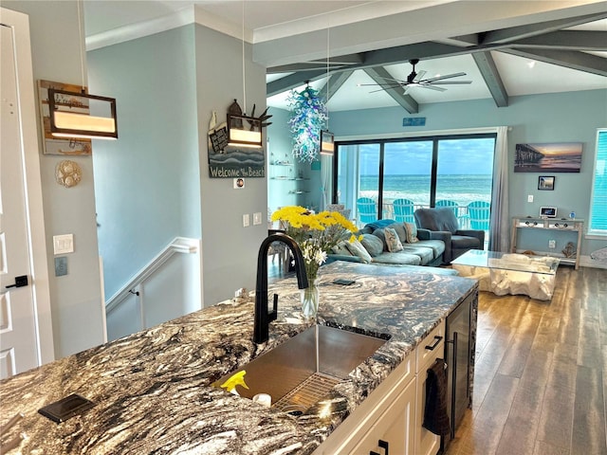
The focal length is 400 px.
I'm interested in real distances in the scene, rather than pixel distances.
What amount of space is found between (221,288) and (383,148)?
20.5 feet

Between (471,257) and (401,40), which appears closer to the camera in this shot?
(401,40)

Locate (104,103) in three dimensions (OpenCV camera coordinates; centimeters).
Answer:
(-181, -113, 363)

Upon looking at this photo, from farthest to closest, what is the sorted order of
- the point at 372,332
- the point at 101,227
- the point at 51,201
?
1. the point at 101,227
2. the point at 51,201
3. the point at 372,332

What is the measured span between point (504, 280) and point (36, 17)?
216 inches

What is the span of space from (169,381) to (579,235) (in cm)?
735

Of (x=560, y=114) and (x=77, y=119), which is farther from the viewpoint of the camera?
(x=560, y=114)

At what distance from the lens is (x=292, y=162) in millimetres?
9039

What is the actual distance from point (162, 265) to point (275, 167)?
5.11 metres

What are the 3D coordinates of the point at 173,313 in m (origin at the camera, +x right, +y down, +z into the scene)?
(-1.20, 0.79, 3.68)

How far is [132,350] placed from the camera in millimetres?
1500

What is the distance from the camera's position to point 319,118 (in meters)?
6.68

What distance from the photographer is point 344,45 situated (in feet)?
10.9

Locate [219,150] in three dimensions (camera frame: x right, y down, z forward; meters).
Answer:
(-0.73, -0.67, 3.48)

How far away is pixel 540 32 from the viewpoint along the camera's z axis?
387cm

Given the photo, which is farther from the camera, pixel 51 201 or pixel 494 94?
pixel 494 94

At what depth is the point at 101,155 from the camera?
13.1 ft

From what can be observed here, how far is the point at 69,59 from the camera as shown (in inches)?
95.0

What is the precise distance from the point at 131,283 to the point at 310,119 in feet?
13.3

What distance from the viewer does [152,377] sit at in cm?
129

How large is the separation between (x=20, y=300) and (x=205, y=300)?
148 cm

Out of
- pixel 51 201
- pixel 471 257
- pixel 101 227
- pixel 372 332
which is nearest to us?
pixel 372 332

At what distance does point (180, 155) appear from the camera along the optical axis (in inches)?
136
